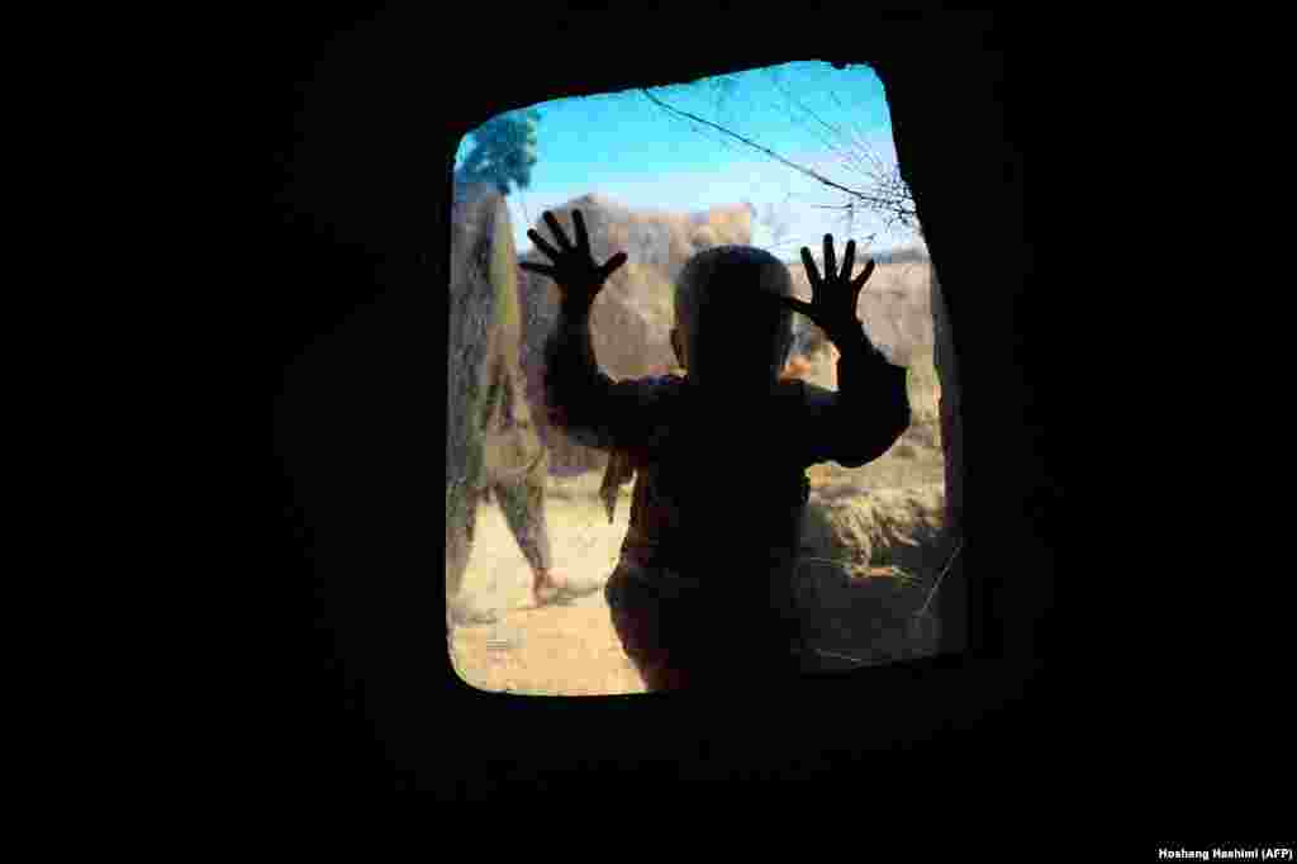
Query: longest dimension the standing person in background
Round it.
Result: Best guess, 1.6 m.
